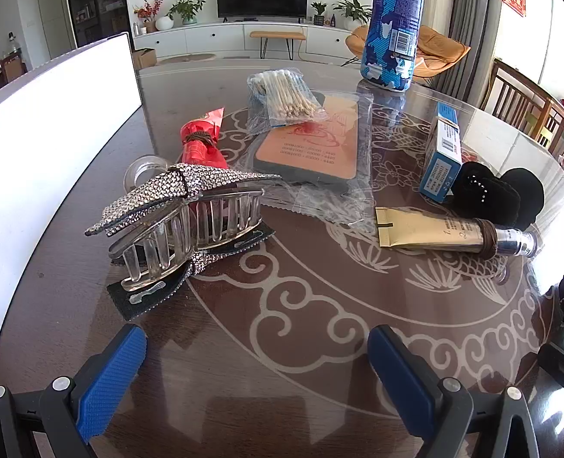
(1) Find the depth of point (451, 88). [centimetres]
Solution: That's 187.6 cm.
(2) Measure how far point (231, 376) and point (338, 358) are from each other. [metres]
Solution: Best guess: 0.048 m.
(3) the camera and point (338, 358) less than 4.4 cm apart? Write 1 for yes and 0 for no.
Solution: 0
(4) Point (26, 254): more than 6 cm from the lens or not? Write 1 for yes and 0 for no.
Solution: 1
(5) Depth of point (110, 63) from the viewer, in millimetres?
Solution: I'd say 191 mm.
